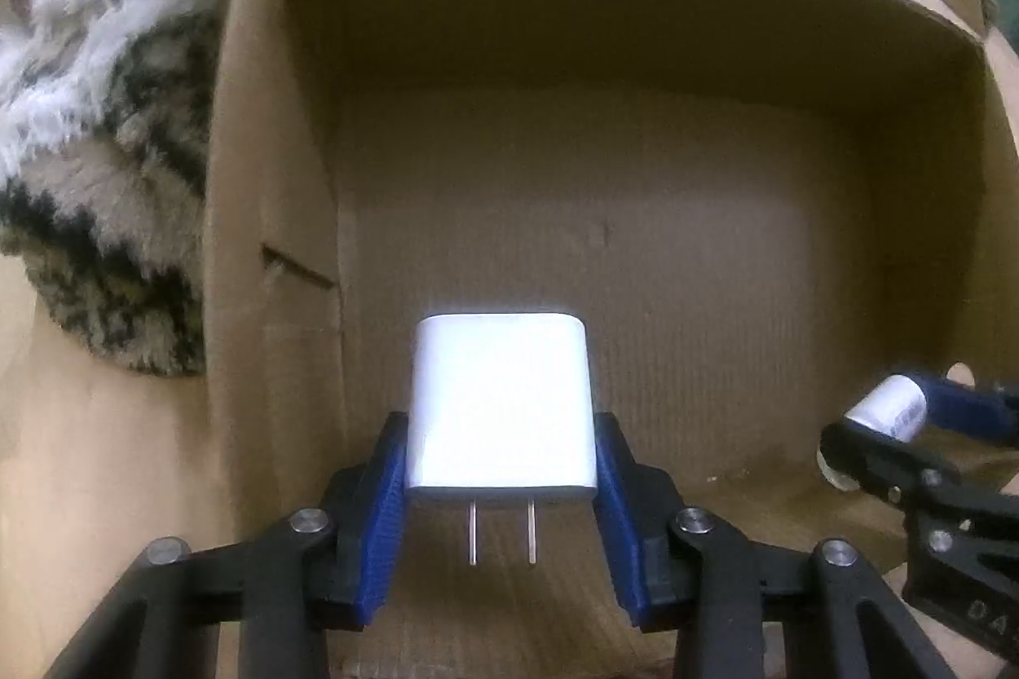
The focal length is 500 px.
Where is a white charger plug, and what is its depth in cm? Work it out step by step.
Pixel: (499, 387)
Endpoints: (408, 438), (593, 438)
Apparent size = 593 - 408 = 185 px
Actual size ≈ 3.8 cm
Distance = focal length · actual size / apparent size = 500 · 3.8 / 185 = 10.3 cm
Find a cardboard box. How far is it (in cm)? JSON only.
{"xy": [540, 59], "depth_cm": 17.7}
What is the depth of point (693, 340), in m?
0.197
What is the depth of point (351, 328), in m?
0.186
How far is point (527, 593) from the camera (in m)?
0.125
